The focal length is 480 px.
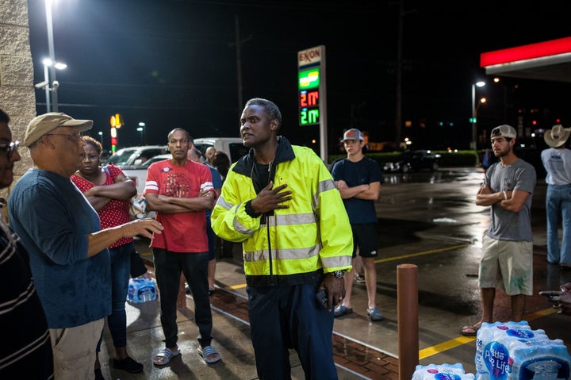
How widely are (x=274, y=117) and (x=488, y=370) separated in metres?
2.13

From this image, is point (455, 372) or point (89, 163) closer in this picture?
point (455, 372)

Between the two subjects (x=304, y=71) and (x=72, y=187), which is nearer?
(x=72, y=187)

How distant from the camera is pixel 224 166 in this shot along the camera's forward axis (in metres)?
7.96

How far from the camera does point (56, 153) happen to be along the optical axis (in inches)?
109

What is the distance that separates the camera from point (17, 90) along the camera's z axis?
14.5ft

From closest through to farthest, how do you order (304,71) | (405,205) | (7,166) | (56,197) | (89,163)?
(7,166) → (56,197) → (89,163) → (304,71) → (405,205)

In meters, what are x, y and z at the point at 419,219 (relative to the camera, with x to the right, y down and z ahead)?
(3.48, 0.76, 12.54)

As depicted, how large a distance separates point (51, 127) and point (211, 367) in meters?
2.54

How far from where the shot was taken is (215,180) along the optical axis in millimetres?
6414

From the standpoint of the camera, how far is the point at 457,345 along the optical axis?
4.57m

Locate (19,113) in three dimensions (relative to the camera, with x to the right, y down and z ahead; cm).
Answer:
(-244, -70, 443)

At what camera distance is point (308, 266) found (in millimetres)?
2912

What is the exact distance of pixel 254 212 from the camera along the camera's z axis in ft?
9.30

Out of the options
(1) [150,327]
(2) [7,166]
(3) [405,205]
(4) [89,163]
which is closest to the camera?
(2) [7,166]

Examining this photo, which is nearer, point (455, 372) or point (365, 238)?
point (455, 372)

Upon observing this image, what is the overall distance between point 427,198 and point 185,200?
1429 centimetres

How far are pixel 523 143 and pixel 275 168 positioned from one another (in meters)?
29.2

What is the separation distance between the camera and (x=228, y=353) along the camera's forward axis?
4.53m

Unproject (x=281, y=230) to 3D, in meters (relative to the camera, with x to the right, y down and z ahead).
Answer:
(-0.02, 0.24, 2.92)

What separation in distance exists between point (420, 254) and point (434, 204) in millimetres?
7483

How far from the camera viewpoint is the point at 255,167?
3.11 metres

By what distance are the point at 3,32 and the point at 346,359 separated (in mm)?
4252
